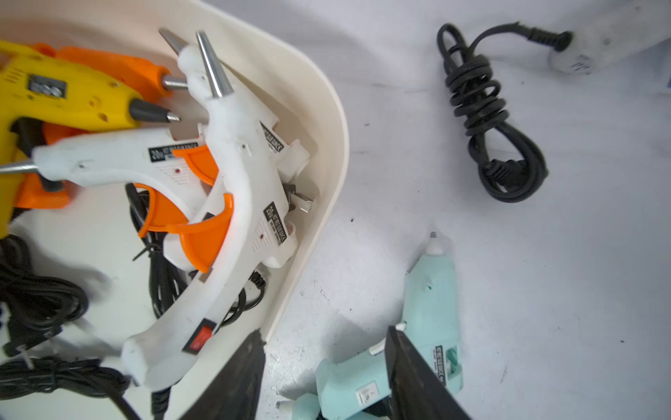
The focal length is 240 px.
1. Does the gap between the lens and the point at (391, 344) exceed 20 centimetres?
no
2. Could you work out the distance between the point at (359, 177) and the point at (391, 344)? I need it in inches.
4.8 inches
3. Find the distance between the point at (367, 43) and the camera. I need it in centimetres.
18.7 centimetres
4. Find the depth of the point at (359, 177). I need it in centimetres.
19.0 centimetres
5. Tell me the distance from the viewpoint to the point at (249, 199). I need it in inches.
4.7 inches
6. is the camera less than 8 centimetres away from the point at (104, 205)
no
